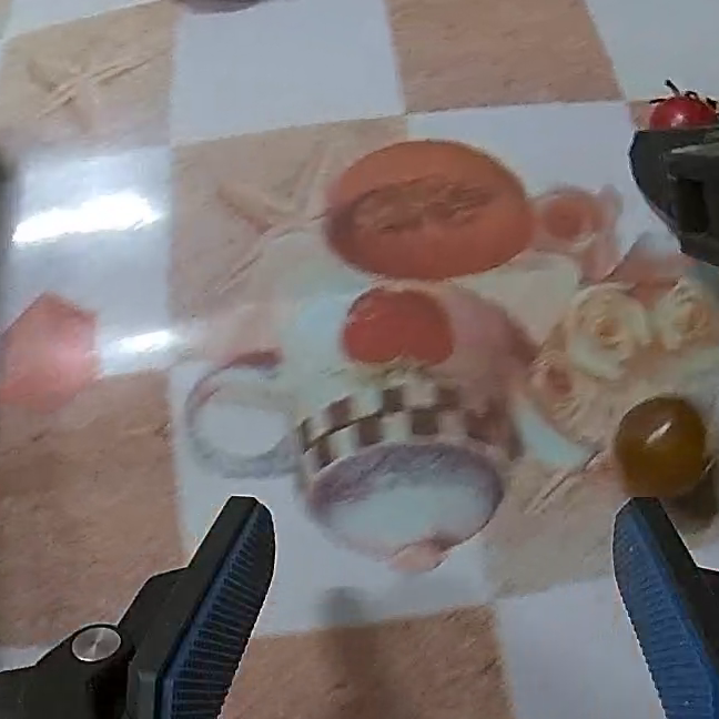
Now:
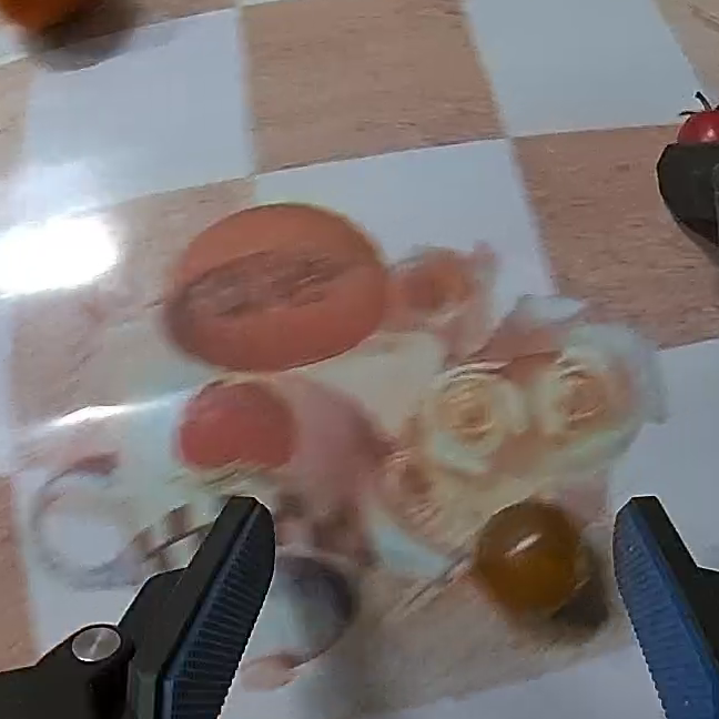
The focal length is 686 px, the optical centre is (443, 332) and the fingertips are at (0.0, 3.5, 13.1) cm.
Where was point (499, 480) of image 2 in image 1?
[631, 384]
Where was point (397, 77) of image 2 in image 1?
[528, 41]
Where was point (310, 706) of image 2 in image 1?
[458, 587]
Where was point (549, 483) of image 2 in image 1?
[672, 389]
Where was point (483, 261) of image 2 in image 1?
[610, 200]
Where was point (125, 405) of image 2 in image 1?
[289, 306]
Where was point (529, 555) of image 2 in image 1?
[667, 438]
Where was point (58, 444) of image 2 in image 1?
[217, 341]
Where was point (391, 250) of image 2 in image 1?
[532, 185]
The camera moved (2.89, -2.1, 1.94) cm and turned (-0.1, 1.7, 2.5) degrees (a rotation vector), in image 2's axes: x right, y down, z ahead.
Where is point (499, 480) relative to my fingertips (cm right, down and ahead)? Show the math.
Same point in image 1: (631, 384)
Lens distortion: small
Corrected for the turn = (631, 384) rotated by (0.1, -1.7, -2.5) degrees = (611, 375)
Parallax in x = 611 - 499 = 112 px
Pixels from centre = 611 - 443 = 168 px
Depth = (focal length × move right - pixels from centre × move ahead) / parallax = (686 × 2.89 - 168 × 1.94) / 112 = (1982.54 - 325.92) / 112 = 1656.62 / 112 = 14.8 cm
Right of the camera = (x - centre x) × depth / focal length = (499 - 443) × 14.8 / 686 = 1.2 cm
Down from the camera = (y - centre y) × depth / focal length = (480 - 332) × 14.8 / 686 = 3.2 cm
Offset = (right, down, depth) - fingertips = (1.2, 3.2, 14.8) - (0.0, 3.5, 13.1) = (1.2, -0.3, 1.7) cm
Would the fingertips close on that exact spot? no
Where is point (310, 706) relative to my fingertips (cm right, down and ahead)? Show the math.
Same point in image 1: (458, 587)
Lens distortion: too large to triangulate
Depth ≈ 12.4 cm
Right of the camera ≈ -2.7 cm
Down from the camera ≈ 7.7 cm
Offset = (right, down, depth) - fingertips = (-2.7, 7.7, 12.4) - (0.0, 3.5, 13.1) = (-2.7, 4.2, -0.7) cm
Would the fingertips close on that exact spot? no
